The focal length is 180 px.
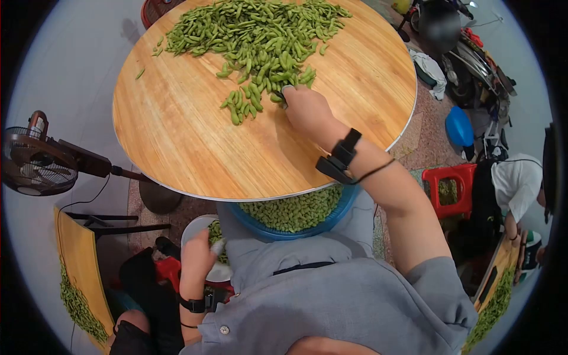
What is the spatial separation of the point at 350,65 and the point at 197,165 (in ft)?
1.53

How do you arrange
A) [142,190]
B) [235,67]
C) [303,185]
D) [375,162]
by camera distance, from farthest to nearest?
[142,190] → [235,67] → [303,185] → [375,162]

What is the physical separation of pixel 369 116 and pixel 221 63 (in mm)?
406

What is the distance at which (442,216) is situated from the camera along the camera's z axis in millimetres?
947

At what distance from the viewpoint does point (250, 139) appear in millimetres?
369

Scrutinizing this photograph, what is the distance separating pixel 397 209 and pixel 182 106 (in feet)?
1.66

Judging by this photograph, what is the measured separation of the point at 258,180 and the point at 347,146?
0.584ft

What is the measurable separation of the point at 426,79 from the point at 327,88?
5.803ft

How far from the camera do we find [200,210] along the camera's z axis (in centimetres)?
106.6

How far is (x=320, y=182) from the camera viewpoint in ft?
1.15

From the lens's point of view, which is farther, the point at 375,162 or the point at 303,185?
the point at 303,185

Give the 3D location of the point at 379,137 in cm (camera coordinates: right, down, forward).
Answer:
(22.7, -7.5, 37.1)

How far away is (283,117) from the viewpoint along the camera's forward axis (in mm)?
379

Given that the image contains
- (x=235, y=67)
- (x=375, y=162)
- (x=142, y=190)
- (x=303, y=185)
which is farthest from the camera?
(x=142, y=190)

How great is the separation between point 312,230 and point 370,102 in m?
0.38

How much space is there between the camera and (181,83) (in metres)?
0.40

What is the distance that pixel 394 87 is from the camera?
0.41m

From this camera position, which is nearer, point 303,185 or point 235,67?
point 303,185

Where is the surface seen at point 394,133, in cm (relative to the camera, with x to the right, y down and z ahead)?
(27.8, -9.0, 37.7)

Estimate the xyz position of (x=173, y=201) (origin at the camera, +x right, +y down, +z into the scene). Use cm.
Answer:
(-74.8, 21.8, 109.3)

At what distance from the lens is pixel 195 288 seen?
10.47 inches

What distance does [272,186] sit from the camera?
1.150ft
